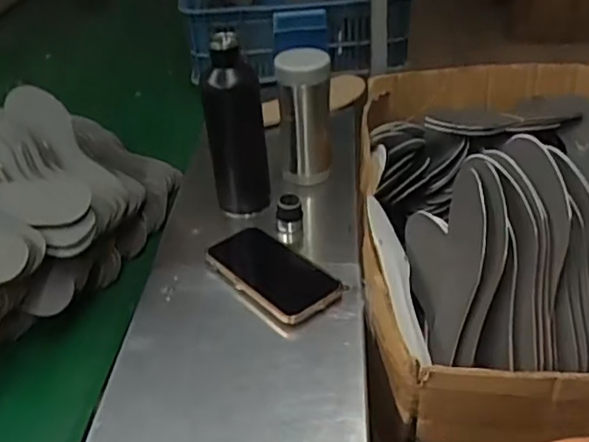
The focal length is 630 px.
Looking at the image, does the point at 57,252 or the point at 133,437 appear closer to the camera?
the point at 133,437

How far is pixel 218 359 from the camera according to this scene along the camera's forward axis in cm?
62.8

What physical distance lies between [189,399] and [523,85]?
2.543ft

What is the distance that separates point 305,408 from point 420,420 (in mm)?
106

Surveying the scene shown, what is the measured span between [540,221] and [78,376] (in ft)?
1.578

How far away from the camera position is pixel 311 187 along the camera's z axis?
0.848 metres

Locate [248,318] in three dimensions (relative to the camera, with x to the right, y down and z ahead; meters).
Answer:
(-0.049, 0.104, 0.672)

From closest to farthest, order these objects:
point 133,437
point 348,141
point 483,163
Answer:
point 133,437 → point 483,163 → point 348,141

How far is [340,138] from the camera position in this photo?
104.6 centimetres

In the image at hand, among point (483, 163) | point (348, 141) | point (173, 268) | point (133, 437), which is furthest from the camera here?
point (348, 141)

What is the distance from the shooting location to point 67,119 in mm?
814

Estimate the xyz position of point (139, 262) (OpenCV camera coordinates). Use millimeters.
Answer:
(-195, 52, 789)

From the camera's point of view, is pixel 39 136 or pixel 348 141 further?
pixel 348 141

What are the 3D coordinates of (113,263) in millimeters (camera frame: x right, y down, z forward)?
(-217, 51, 754)

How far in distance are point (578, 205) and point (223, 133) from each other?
1.299 feet

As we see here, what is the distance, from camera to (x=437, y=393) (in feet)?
1.794

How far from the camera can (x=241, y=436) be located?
1.780 ft

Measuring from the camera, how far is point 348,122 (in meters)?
1.036

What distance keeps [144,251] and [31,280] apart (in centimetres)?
16.8

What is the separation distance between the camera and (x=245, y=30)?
1.079 meters

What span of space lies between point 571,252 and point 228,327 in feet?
1.142

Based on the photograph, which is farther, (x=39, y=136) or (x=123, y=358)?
(x=39, y=136)

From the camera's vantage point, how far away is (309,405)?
56.6 centimetres
